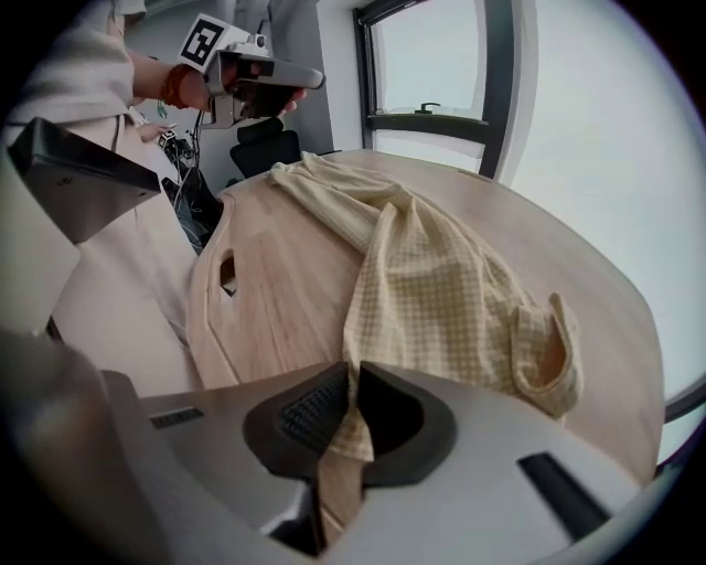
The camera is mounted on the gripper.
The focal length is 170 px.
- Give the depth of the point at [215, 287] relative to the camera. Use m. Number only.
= 0.185
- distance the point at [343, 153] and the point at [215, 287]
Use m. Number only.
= 0.843
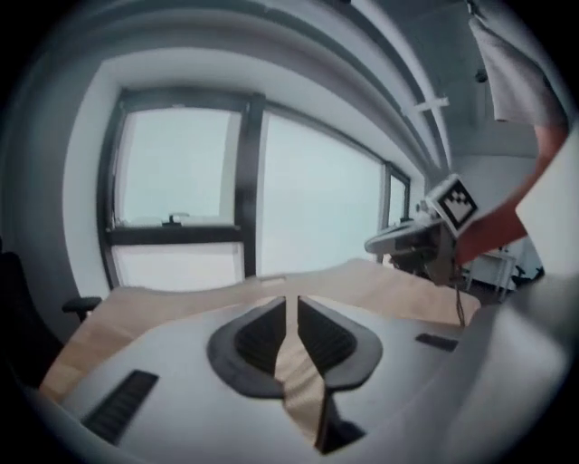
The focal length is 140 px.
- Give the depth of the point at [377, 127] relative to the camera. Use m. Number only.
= 0.877
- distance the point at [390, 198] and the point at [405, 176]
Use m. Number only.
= 0.861
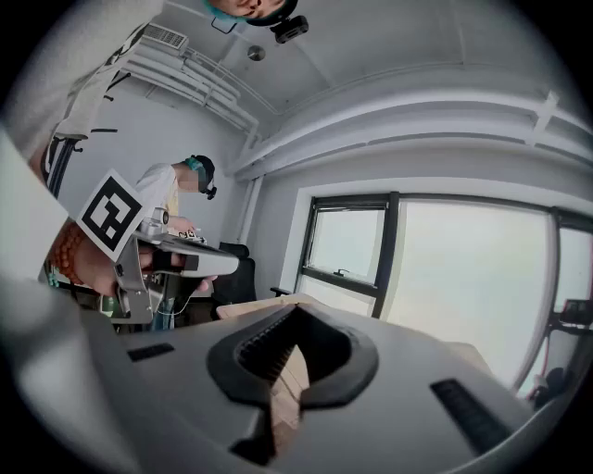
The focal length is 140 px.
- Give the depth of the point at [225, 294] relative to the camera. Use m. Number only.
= 1.153
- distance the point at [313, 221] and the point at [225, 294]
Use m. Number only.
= 1.231
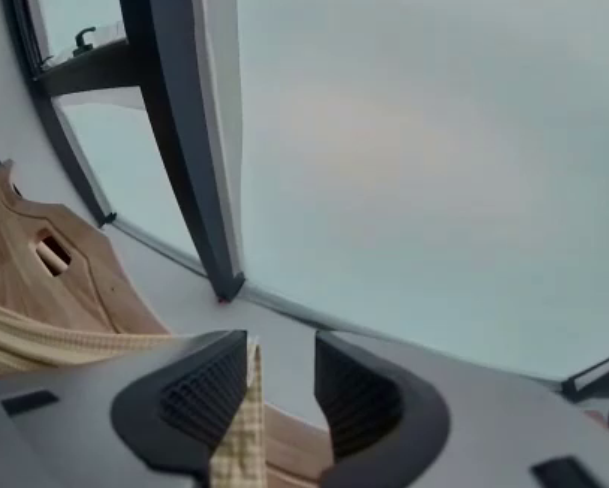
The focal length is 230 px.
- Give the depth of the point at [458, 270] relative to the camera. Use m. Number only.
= 0.453
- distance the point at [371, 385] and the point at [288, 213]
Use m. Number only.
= 0.472
